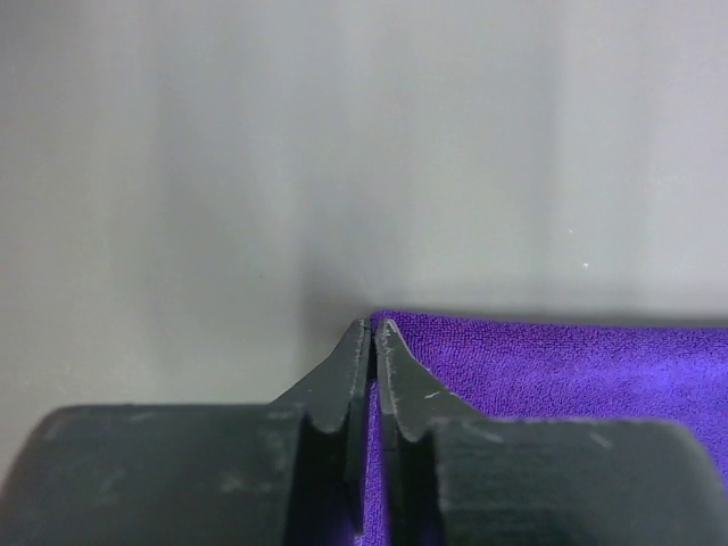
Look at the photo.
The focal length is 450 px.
1. How close are the fingertips to the purple cloth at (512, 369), distance-wise? Tell me briefly.
The fingertips are 0.055 metres from the purple cloth.
